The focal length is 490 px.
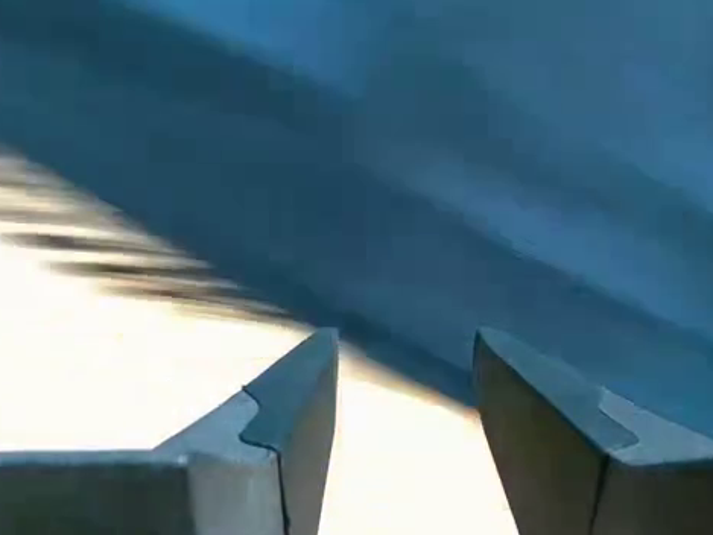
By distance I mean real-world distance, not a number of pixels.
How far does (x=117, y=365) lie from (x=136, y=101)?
88mm

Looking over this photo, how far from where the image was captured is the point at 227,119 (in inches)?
6.43

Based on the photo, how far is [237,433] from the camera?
0.202 feet

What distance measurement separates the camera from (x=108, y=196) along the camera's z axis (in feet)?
0.53

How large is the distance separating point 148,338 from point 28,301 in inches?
1.66

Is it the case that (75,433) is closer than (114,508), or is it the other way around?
(114,508)

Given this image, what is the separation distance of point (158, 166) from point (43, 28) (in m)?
0.07

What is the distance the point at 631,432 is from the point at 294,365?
0.165ft

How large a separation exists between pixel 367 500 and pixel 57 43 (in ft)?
0.60

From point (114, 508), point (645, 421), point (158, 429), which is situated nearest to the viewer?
point (114, 508)

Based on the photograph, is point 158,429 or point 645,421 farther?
point 158,429

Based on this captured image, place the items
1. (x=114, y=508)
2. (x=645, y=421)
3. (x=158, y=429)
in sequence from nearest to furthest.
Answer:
(x=114, y=508)
(x=645, y=421)
(x=158, y=429)

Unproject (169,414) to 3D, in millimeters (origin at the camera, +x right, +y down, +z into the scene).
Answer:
(-56, 44, 147)

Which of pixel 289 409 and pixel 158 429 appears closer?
pixel 289 409

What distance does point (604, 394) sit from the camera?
0.07 meters

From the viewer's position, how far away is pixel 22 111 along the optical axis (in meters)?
0.17

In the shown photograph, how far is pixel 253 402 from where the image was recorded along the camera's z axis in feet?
0.23

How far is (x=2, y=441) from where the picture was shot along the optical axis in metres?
0.15

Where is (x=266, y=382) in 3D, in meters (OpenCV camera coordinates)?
(-0.014, 0.018, 0.076)

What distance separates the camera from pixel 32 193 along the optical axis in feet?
0.55

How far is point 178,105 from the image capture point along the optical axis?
0.17m

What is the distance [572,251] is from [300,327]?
3.66 inches

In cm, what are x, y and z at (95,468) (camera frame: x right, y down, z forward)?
(-1.8, 1.4, 3.4)
